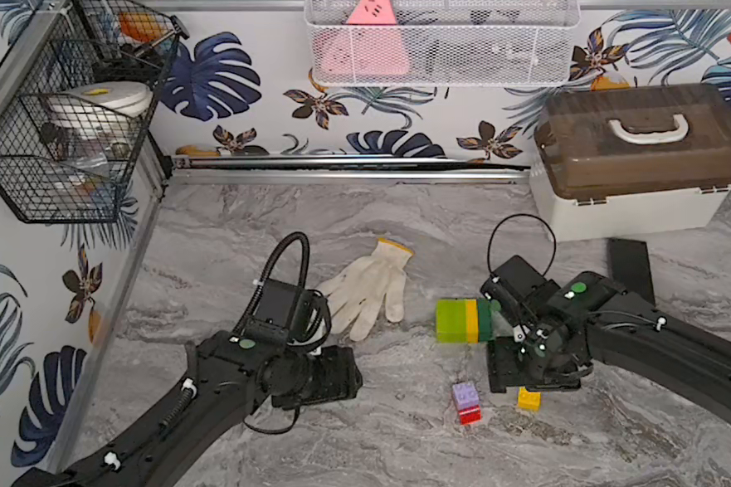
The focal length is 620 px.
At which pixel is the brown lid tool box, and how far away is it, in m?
(603, 142), 1.014 m
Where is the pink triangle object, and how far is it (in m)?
(371, 42), 0.885 m
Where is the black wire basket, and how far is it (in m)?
(63, 118), 0.818 m
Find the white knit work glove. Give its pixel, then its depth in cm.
(353, 298), 105.3 cm
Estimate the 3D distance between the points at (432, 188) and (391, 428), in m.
0.505
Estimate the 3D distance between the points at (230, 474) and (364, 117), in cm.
68.4
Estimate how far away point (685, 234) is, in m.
1.150
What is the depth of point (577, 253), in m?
1.130
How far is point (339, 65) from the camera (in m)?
0.916
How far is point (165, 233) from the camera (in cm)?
116.1
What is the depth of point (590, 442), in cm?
90.3
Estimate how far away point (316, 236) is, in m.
1.163
